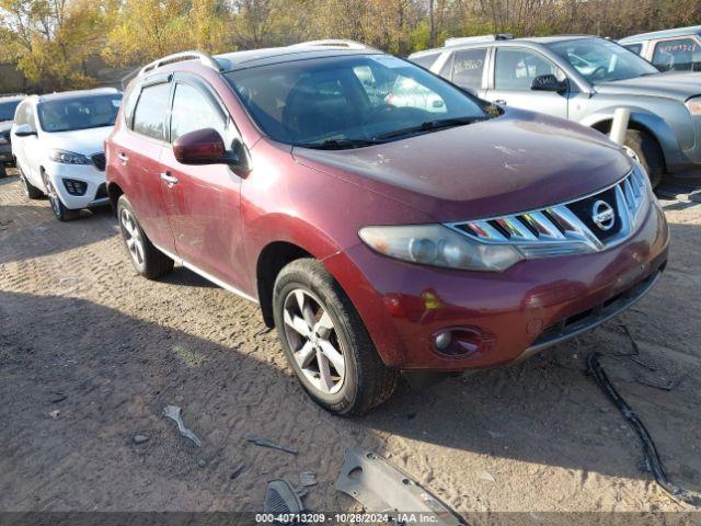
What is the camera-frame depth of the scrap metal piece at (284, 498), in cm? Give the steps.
Edge pixels: (263, 507), (304, 507)
Actual size parallel to the image plane ≈ 17.8 cm
Apparent size = 304 − 263 = 41 px
Focal length ≈ 600 px
Depth = focal length × actual size ÷ apparent size = 600 × 17.8 ÷ 41 = 260.5 cm
